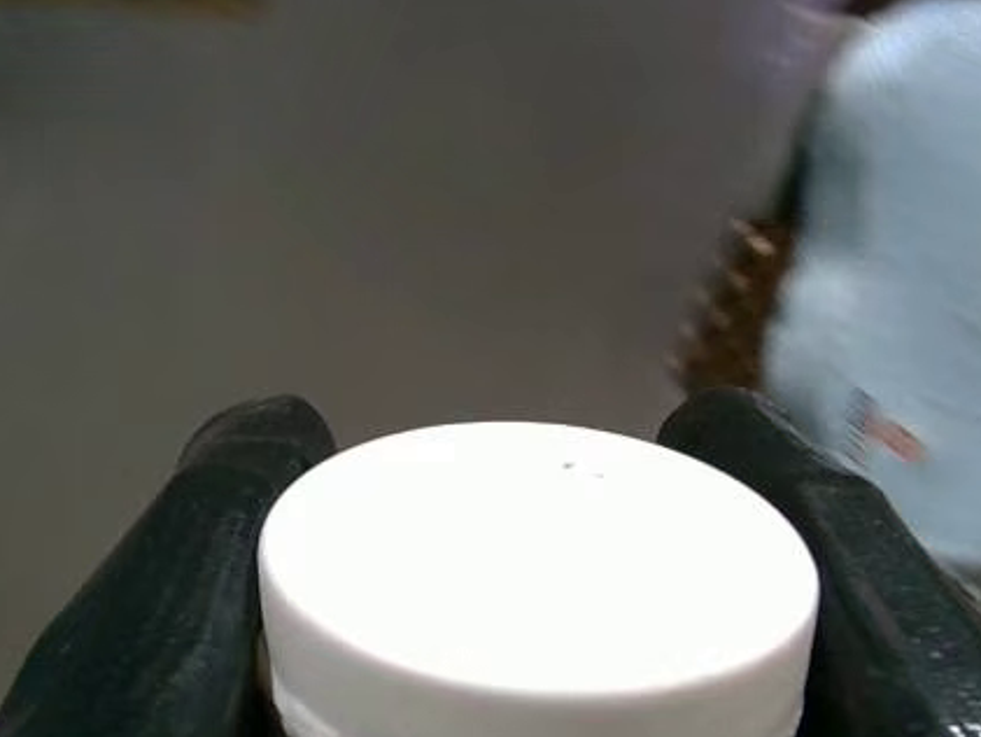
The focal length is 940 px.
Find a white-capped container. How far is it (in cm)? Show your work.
Location: (539, 630)
Edges: (271, 683), (802, 683)
Size in pixels = 802 − 271 = 531 px
Physical size ≈ 3.4 cm
Distance from the camera = focal length × physical size ÷ size in pixels = 940 × 3.4 ÷ 531 = 6.0 cm
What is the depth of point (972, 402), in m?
0.698
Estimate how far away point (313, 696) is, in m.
0.058
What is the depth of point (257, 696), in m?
0.062
